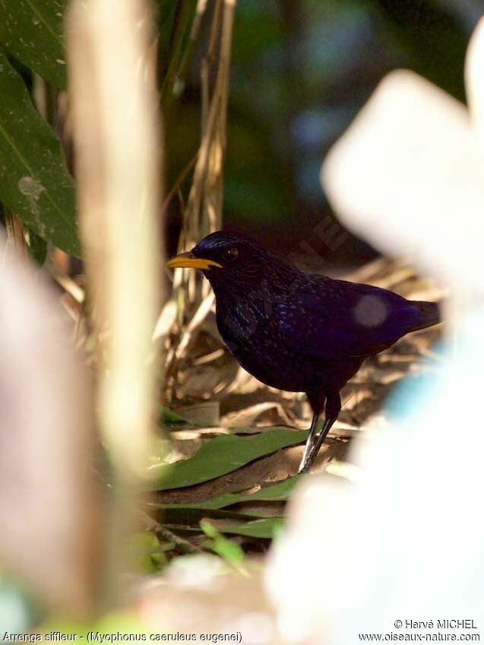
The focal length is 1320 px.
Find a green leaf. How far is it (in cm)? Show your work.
Location: (221, 458)
Opposite edges: (150, 482), (306, 431)
Apparent size = √((306 - 150)² + (482 - 431)²) = 164 px
Real size ≈ 13.7 cm
Depth = focal length · real size / apparent size = 1320 · 13.7 / 164 = 110.3 cm
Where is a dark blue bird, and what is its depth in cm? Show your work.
Location: (299, 322)
Opposite edges: (176, 256), (368, 356)
Apparent size = √((368 - 176)² + (356 - 256)²) = 216 px
Real size ≈ 17.9 cm
Depth = focal length · real size / apparent size = 1320 · 17.9 / 216 = 109.4 cm
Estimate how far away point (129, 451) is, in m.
0.743
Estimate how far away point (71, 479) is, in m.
0.731
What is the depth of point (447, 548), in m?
0.873
